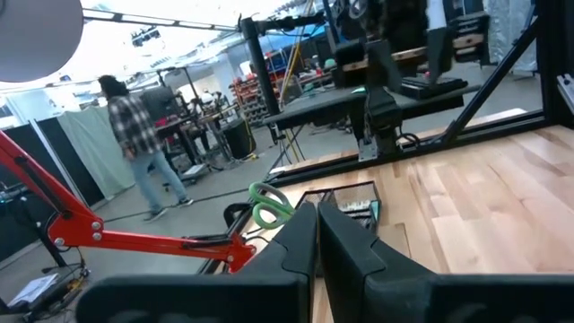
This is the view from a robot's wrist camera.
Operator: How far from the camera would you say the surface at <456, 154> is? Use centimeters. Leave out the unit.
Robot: 55.3
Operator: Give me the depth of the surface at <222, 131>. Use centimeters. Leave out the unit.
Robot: 409.5
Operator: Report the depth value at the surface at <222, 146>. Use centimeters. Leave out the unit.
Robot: 421.5
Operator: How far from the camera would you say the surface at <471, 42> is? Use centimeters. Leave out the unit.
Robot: 32.9
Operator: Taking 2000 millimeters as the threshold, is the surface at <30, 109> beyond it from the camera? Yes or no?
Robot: Yes.
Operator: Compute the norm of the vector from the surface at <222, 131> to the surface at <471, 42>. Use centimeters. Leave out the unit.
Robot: 395.0
